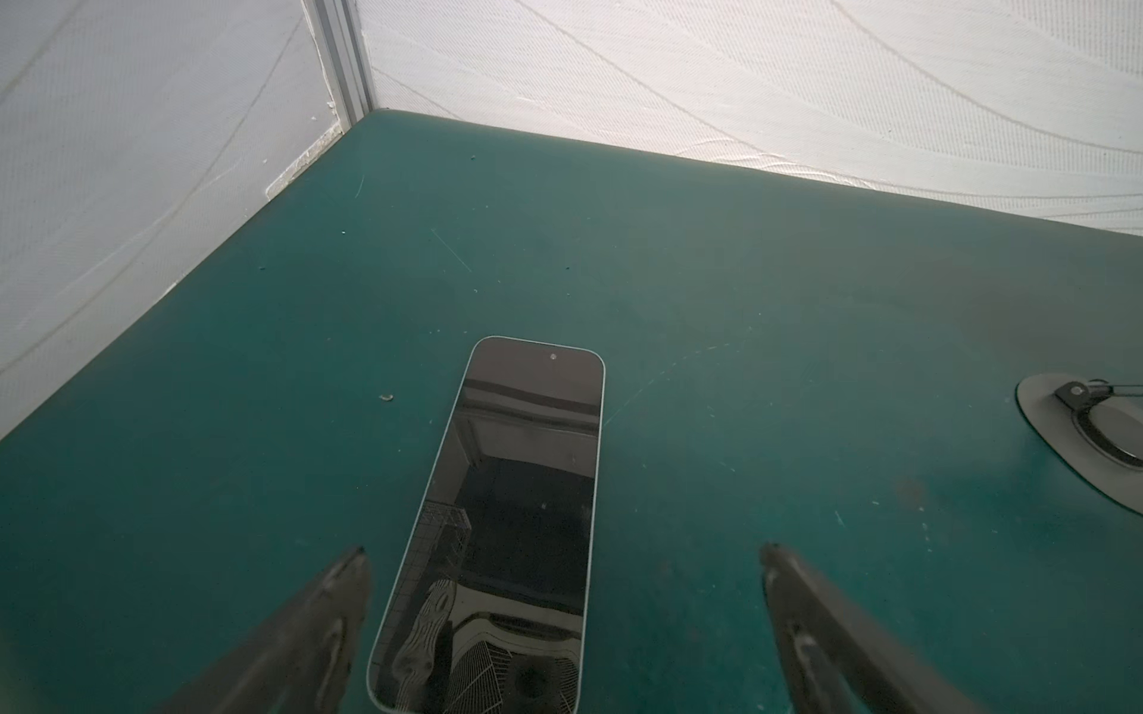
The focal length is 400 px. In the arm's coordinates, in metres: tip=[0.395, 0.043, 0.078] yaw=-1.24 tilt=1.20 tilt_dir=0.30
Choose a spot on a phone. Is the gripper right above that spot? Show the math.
Phone: pixel (478, 645)
Where the gripper would land: (545, 627)
Offset right in the image ≈ -0.024 m
Offset up in the image ≈ -0.005 m
Image right, in the arm's axes = (cos(yaw), sin(yaw)) = (cos(-1.24), sin(-1.24)) = (0.325, -0.946)
Image up, in the arm's axes = (-sin(yaw), cos(yaw)) = (0.946, 0.325)
Move = offset right × image right + offset up × image up = -0.024 × (0.325, -0.946) + (-0.005) × (0.946, 0.325) = (-0.013, 0.021) m
New position = tip + move = (0.395, 0.043) + (-0.013, 0.021) = (0.382, 0.064) m
Length of the move = √((-0.013)² + 0.021²) = 0.025 m
Lined up (within 0.02 m)? 0.025 ≥ 0.02, so no
